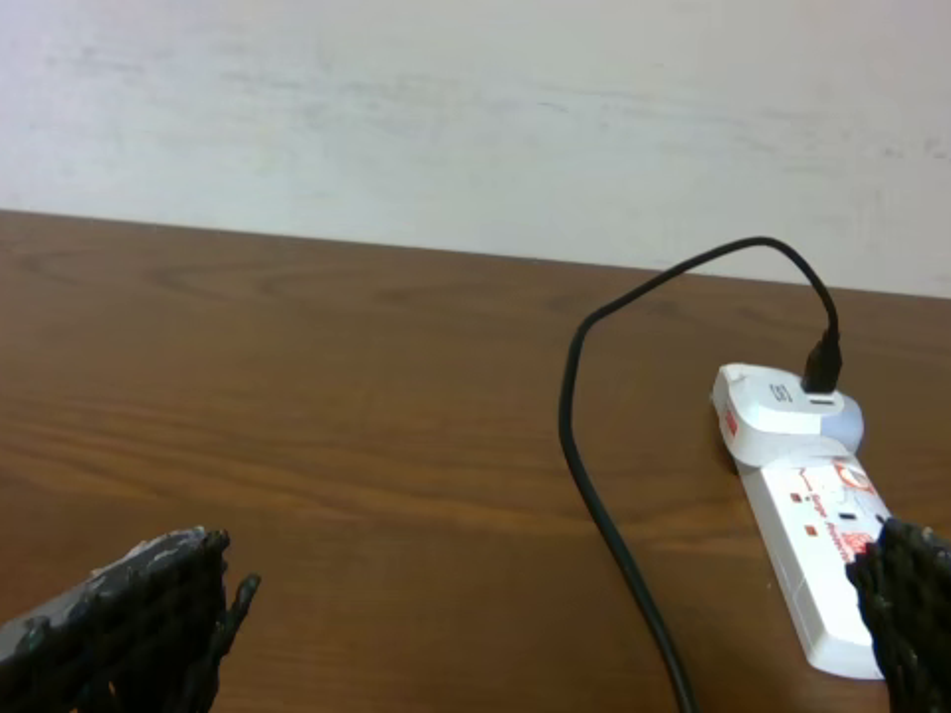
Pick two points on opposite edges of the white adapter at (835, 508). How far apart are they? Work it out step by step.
Physical span ≈ 6.2 cm
Endpoints: (763, 536), (876, 493)
Span in pixels = √((876 - 763)² + (536 - 493)²) = 121 px
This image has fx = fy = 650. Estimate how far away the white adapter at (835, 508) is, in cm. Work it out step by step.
Depth = focal length × physical span / span in pixels = 650 × 6.2 / 121 = 33.3 cm
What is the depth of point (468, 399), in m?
0.412
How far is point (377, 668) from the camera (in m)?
0.251
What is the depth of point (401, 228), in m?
0.598
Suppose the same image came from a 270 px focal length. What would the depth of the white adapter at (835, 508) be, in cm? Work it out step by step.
Depth = focal length × physical span / span in pixels = 270 × 6.2 / 121 = 13.8 cm
